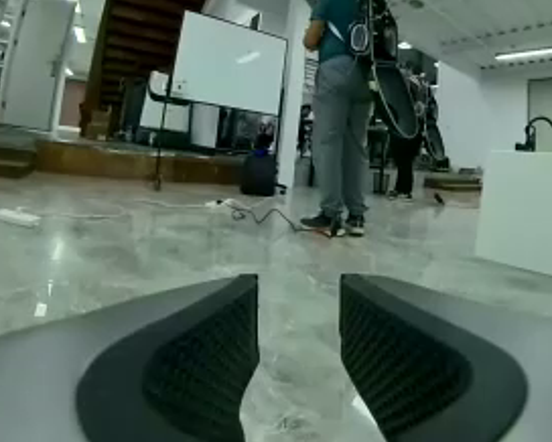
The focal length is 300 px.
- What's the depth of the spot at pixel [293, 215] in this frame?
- It's 2.13 meters away.
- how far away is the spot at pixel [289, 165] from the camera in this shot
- Around 3.51 meters.
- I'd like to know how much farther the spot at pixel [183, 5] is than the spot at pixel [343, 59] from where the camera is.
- The spot at pixel [183, 5] sits 1.92 meters further back.
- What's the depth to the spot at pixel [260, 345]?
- Estimated at 0.74 meters.
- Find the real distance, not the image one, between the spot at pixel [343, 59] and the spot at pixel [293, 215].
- Around 1.10 meters, point to point.
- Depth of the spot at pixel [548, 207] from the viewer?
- The depth is 1.11 meters.
